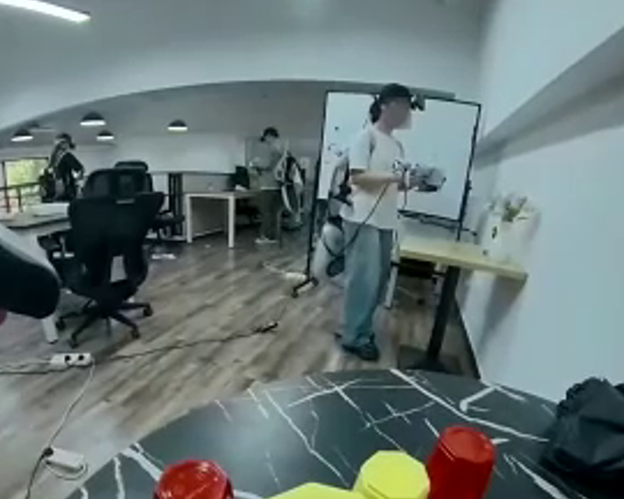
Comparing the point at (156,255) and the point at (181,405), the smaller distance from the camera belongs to the point at (181,405).
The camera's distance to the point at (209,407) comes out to 0.4 m.
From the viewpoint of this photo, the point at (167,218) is 4.2 m away.
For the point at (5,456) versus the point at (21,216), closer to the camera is the point at (5,456).
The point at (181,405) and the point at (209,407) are 1.2 m apart.
